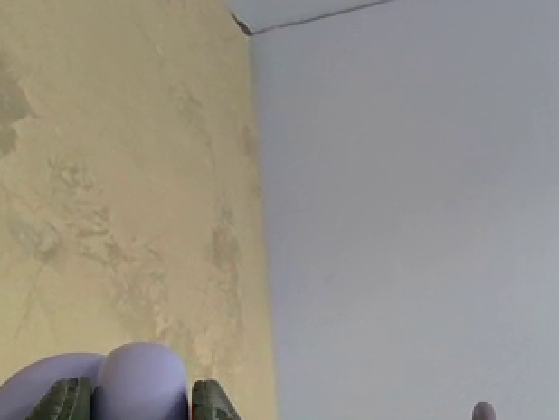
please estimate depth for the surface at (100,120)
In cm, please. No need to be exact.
49cm, roughly.
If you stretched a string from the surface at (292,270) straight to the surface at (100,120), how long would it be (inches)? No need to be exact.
It's about 17in.
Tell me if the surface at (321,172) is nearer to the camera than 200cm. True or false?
true
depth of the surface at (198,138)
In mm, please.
Approximately 679mm.
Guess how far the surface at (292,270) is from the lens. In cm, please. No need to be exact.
87cm.
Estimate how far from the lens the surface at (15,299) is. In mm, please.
I'd say 357mm.
